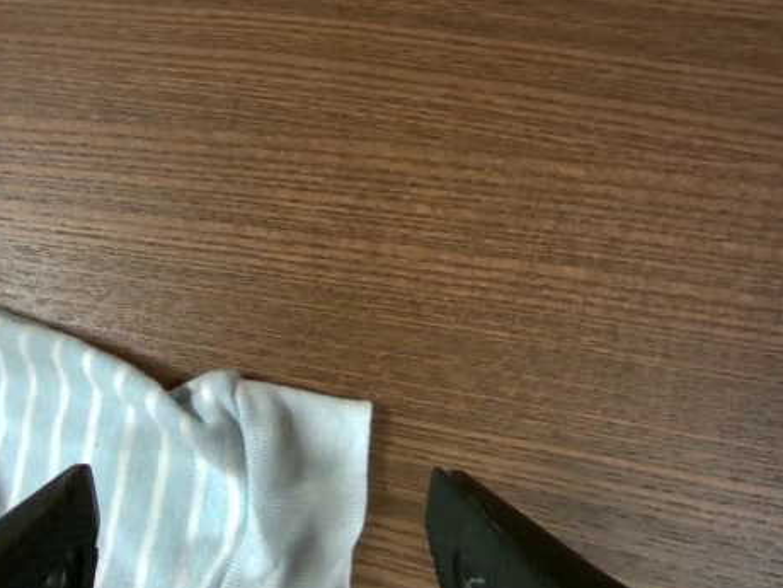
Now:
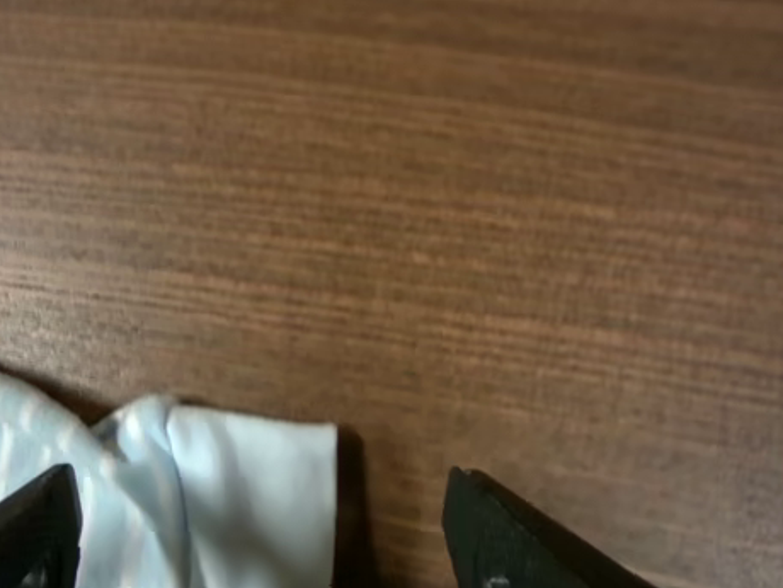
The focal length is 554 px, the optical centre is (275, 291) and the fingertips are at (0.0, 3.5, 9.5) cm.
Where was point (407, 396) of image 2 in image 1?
[411, 321]
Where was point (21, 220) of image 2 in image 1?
[84, 180]
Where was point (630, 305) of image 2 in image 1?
[594, 246]
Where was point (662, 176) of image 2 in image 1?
[625, 139]
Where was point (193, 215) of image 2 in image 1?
[232, 175]
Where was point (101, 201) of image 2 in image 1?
[153, 164]
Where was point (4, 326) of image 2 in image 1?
[73, 269]
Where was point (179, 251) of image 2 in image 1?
[221, 205]
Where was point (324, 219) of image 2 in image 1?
[342, 177]
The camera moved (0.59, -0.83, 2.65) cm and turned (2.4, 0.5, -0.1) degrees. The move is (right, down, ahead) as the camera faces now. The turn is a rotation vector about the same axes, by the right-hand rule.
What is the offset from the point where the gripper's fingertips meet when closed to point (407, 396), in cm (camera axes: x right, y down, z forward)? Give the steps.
Same point in image 1: (411, 321)
Lens distortion: small
Without the rotation = (411, 321) rotated by (-2.4, -0.5, 0.1) degrees = (406, 344)
Disparity in y = 344 - 396 = -52 px
Pixels from centre = 344 - 291 = 53 px
Depth = (focal length * move down - pixels from centre * move ahead) / disparity = (554 * (-0.83) - 53 * 2.65) / (-52) = (-459.82 - 140.45) / (-52) = -600.27 / (-52) = 11.5 cm
Right of the camera = (x - centre x) * depth / focal length = (407 - 275) * 11.5 / 554 = 2.7 cm
Down from the camera = (y - centre y) * depth / focal length = (396 - 291) * 11.5 / 554 = 2.2 cm
Offset = (right, down, depth) - fingertips = (2.7, 2.2, 11.5) - (0.0, 3.5, 9.5) = (2.7, -1.3, 2.0) cm
Between the fingers? no
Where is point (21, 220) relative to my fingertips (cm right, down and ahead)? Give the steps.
Same point in image 1: (84, 180)
Lens distortion: small
Without the rotation = (84, 180) rotated by (-2.4, -0.5, 0.1) degrees = (80, 203)
Disparity in x = 80 - 21 = 59 px
Pixels from centre = 80 - 275 = -195 px
Depth = (focal length * move right - pixels from centre * move ahead) / disparity = (554 * 0.59 - (-195) * 2.65) / 59 = (326.86 - (-516.75)) / 59 = 843.61 / 59 = 14.3 cm
Right of the camera = (x - centre x) * depth / focal length = (21 - 275) * 14.3 / 554 = -6.6 cm
Down from the camera = (y - centre y) * depth / focal length = (220 - 291) * 14.3 / 554 = -1.8 cm
Offset = (right, down, depth) - fingertips = (-6.6, -1.8, 14.3) - (0.0, 3.5, 9.5) = (-6.6, -5.3, 4.8) cm
Between the fingers? no
